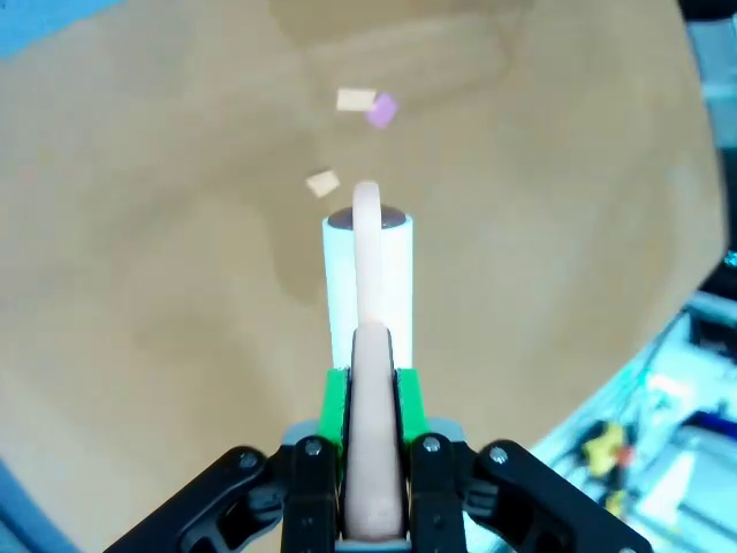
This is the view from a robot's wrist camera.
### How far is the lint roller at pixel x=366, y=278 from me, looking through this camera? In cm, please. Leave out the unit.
15

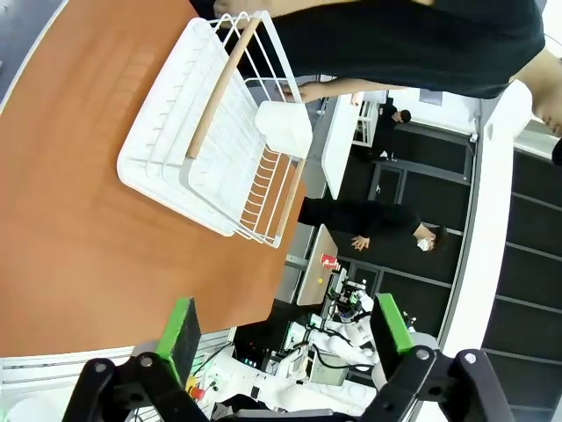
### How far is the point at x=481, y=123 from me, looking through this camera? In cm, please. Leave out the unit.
429

